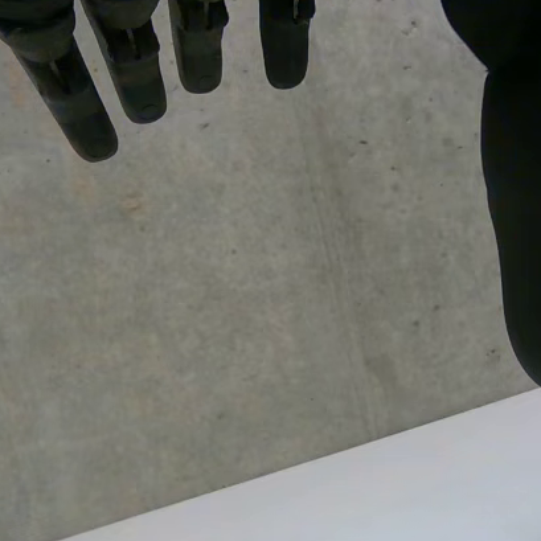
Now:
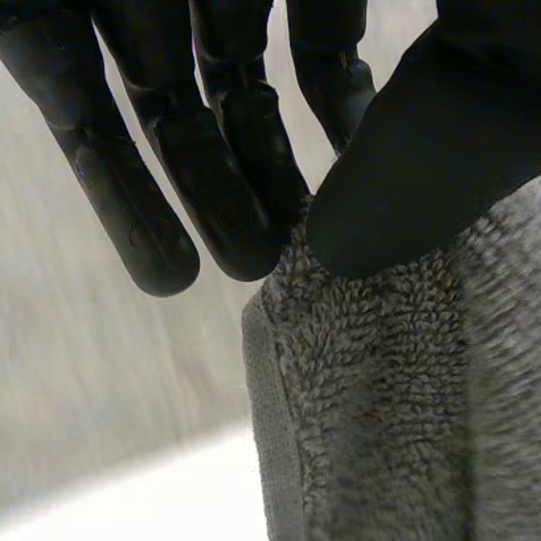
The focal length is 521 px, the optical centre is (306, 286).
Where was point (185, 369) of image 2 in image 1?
[375, 371]
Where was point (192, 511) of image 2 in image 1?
[391, 509]
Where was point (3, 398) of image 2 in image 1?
[224, 391]
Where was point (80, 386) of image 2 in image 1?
[284, 383]
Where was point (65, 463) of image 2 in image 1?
[272, 449]
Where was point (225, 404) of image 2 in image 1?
[411, 405]
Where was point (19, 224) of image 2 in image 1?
[236, 241]
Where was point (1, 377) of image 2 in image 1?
[223, 373]
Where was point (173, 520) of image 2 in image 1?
[375, 516]
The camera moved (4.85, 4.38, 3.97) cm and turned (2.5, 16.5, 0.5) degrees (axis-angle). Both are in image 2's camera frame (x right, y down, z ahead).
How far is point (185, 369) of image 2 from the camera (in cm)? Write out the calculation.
Same point in image 1: (375, 371)
Lens distortion: small
With the camera's turn undone = (375, 371) rotated by (-2.5, -16.5, -0.5) degrees = (225, 395)
Shift in x = 225 - 185 = 40 px
Pixels from centre = 225 - 306 = -81 px
Depth = (focal length × move right - pixels from centre × move ahead) / shift = (521 × 4.85 - (-81) × 3.97) / 40 = (2526.85 - (-321.57)) / 40 = 2848.42 / 40 = 71.2 cm
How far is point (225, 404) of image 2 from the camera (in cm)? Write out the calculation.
Same point in image 1: (411, 405)
Lens distortion: small
With the camera's turn undone = (411, 405) rotated by (-2.5, -16.5, -0.5) degrees = (261, 427)
Shift in x = 261 - 225 = 36 px
Pixels from centre = 261 - 306 = -45 px
Depth = (focal length × move right - pixels from centre × move ahead) / shift = (521 × 4.85 - (-45) × 3.97) / 36 = (2526.85 - (-178.65)) / 36 = 2705.5 / 36 = 75.2 cm
